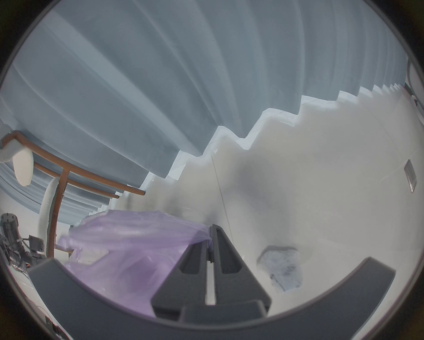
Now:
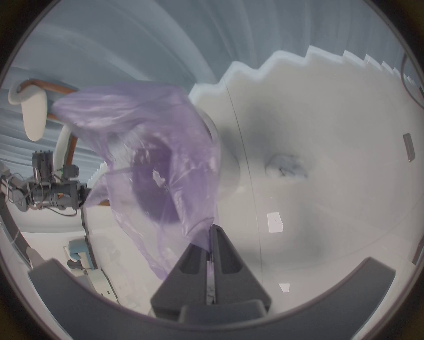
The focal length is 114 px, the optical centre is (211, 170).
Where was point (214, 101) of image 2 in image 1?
[198, 176]
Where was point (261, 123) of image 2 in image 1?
[251, 211]
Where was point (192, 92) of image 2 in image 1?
[175, 163]
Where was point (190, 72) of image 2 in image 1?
[172, 142]
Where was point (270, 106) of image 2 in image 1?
[261, 188]
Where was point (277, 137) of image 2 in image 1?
[270, 229]
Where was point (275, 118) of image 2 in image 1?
[267, 204]
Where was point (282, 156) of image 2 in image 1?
[275, 254]
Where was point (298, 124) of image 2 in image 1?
[293, 212]
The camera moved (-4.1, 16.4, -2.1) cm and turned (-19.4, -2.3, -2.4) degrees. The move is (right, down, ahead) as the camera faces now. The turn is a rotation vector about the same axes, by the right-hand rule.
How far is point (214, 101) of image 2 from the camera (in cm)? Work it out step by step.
In image 1: (198, 176)
Lens distortion: too large to triangulate
Estimated depth ~ 43.0 cm
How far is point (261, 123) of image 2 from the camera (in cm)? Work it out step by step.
In image 1: (251, 211)
Lens distortion: too large to triangulate
Estimated depth ~ 33.5 cm
